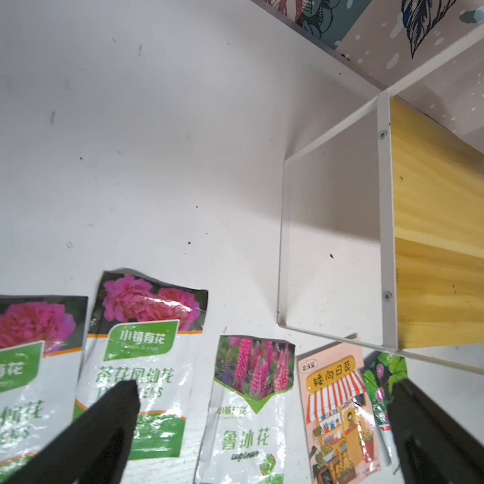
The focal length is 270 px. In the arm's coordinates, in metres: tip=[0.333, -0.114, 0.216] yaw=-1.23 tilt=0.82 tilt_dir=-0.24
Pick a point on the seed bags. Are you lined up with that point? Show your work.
Seed bags: pixel (141, 335)
Spot straight below the gripper: (160, 328)
Error right in the image ≈ -0.017 m
Error up in the image ≈ -0.005 m
Image right, in the arm's axes = (cos(yaw), sin(yaw)) = (cos(-1.23), sin(-1.23)) = (0.334, -0.942)
Image up, in the arm's axes = (-sin(yaw), cos(yaw)) = (0.942, 0.334)
Move = error right · image right + error up · image up = -0.017 · (0.334, -0.942) + (-0.005) · (0.942, 0.334) = (-0.010, 0.014) m
Goal = tip + move = (0.333, -0.114) + (-0.010, 0.014) = (0.323, -0.100) m
Distance to move = √((-0.010)² + 0.014²) = 0.017 m
Lined up (within 0.02 m)? 0.017 < 0.02, so yes
